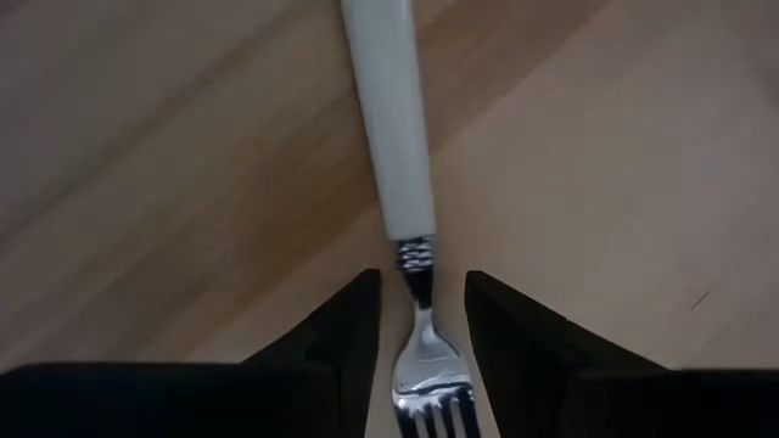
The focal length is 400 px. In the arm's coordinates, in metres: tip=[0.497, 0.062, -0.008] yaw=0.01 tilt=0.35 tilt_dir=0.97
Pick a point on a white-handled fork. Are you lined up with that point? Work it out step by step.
White-handled fork: at (396, 145)
Spot straight below the gripper: (428, 291)
Offset right in the picture: about -0.012 m
Offset up in the picture: about 0.039 m
Picture right, in the arm's axes = (cos(yaw), sin(yaw)) = (cos(0.01), sin(0.01)) = (1.000, 0.010)
Picture up, in the arm's axes = (-sin(yaw), cos(yaw)) = (-0.010, 1.000)
Move = offset right * picture right + offset up * picture up = -0.012 * (1.000, 0.010) + 0.039 * (-0.010, 1.000) = (-0.012, 0.039) m
Target = tip + move = (0.497, 0.062) + (-0.012, 0.039) = (0.485, 0.101) m
Distance to move = sqrt((-0.012)^2 + 0.039^2) = 0.041 m
Lined up (within 0.02 m)? 0.041 >= 0.02, so no
